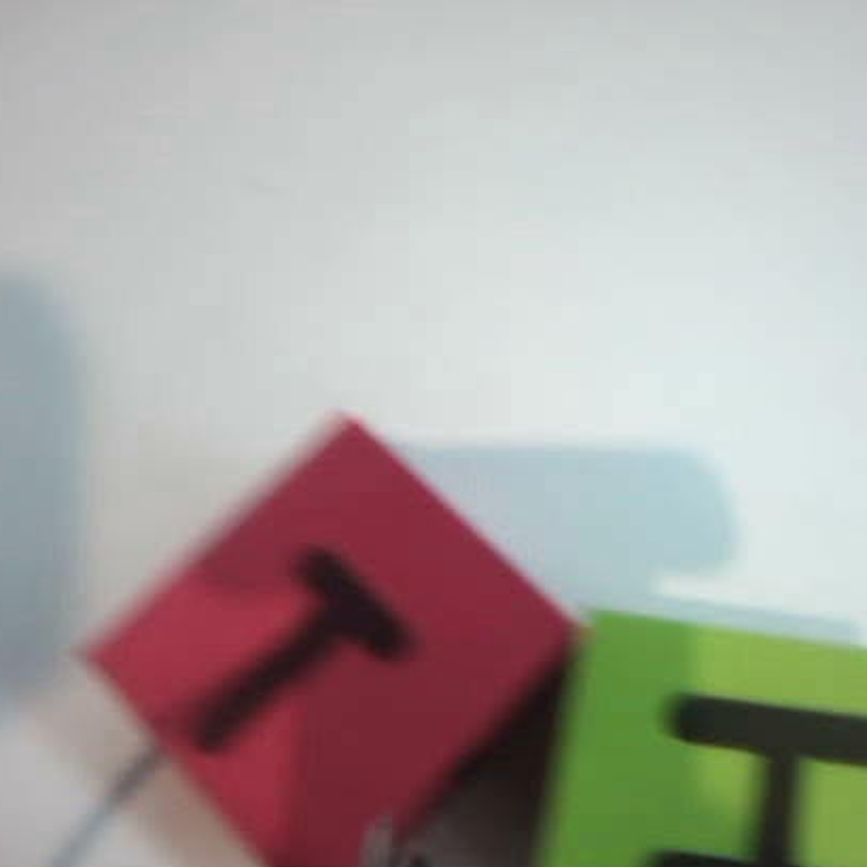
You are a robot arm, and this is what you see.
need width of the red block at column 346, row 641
I'd put it at 5.1 cm.
